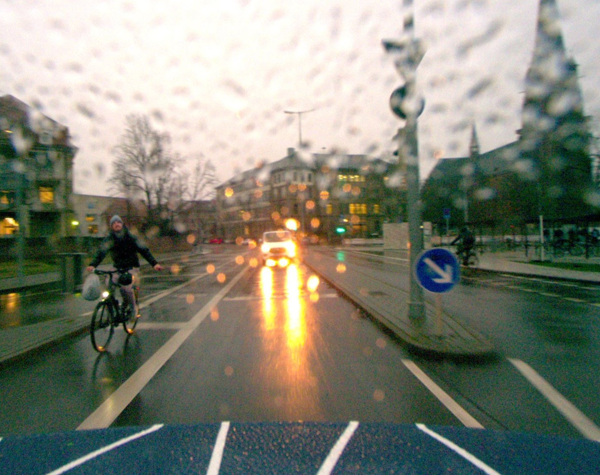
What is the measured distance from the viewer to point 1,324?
23.7 ft

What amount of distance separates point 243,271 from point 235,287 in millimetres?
5947

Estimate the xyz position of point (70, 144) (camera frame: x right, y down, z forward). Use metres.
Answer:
(-33.43, -13.53, 49.48)

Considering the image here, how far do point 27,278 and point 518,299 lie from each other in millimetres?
19072

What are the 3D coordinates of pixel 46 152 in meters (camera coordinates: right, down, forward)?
(-34.32, -11.47, 45.34)

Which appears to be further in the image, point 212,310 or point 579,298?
point 579,298

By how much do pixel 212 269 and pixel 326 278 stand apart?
949 centimetres

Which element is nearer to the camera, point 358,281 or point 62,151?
point 358,281

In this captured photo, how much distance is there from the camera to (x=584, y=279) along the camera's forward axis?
14.0 m

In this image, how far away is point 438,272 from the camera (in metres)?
5.25

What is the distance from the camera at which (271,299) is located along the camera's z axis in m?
10.1

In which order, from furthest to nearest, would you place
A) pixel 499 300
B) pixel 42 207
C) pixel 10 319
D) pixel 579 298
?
pixel 42 207, pixel 579 298, pixel 10 319, pixel 499 300

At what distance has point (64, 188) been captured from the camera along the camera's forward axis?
153 ft

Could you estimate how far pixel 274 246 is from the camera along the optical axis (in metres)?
23.5

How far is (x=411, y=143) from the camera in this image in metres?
6.47

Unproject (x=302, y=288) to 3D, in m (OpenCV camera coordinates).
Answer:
(-0.06, 1.55, 11.76)

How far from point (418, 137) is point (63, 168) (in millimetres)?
53641

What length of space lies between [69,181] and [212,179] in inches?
855

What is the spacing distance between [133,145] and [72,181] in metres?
10.3

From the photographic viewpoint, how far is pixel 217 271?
19.6 m

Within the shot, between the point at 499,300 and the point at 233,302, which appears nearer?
the point at 499,300

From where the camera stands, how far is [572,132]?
68686 millimetres

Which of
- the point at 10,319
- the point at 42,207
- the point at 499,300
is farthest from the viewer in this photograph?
the point at 42,207
